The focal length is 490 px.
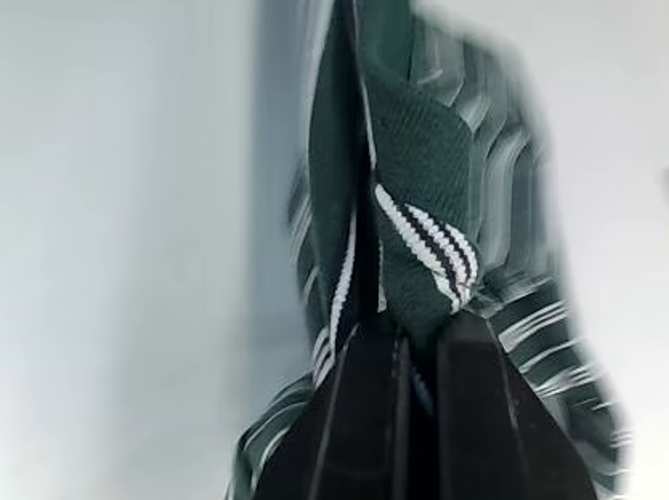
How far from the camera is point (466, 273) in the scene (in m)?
0.082

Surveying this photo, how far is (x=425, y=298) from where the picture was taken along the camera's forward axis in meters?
0.077

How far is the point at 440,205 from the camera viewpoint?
0.086m

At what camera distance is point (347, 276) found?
90 millimetres

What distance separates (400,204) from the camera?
8.4 cm

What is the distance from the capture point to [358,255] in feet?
0.294

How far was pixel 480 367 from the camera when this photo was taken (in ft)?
0.214

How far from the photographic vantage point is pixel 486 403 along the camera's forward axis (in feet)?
0.197
